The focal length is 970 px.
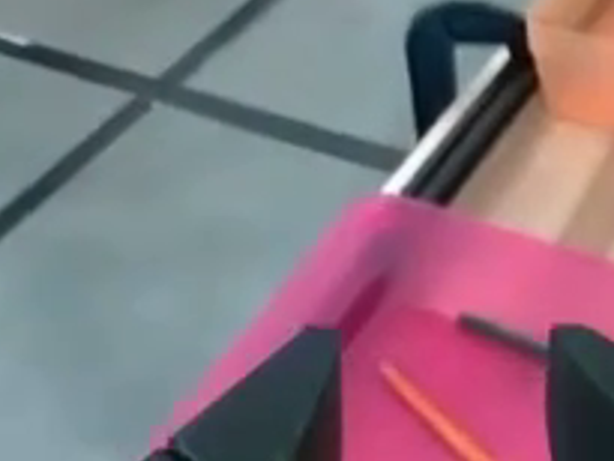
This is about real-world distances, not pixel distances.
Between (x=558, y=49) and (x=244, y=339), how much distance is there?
0.859 ft

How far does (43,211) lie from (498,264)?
5.600 ft

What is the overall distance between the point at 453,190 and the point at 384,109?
5.018 ft

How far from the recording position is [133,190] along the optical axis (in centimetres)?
204.4

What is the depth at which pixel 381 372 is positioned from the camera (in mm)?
480

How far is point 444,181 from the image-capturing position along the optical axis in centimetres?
56.2

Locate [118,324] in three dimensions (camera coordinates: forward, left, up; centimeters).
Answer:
(176.9, 33.3, -16.8)

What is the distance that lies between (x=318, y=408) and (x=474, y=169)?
505mm

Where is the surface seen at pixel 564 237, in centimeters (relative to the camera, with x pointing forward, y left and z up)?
(52.0, -14.1, -0.4)

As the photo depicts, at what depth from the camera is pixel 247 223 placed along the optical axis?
1.899 m

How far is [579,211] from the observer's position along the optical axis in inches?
20.95

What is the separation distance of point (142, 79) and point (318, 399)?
2.333m

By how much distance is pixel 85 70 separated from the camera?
96.24 inches

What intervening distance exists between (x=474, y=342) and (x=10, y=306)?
1.521m

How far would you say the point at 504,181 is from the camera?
564mm

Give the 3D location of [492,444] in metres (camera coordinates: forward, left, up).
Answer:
(0.437, -0.085, -0.097)

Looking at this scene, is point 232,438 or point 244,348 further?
point 244,348

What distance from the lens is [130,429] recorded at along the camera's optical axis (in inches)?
62.39

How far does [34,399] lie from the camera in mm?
1678
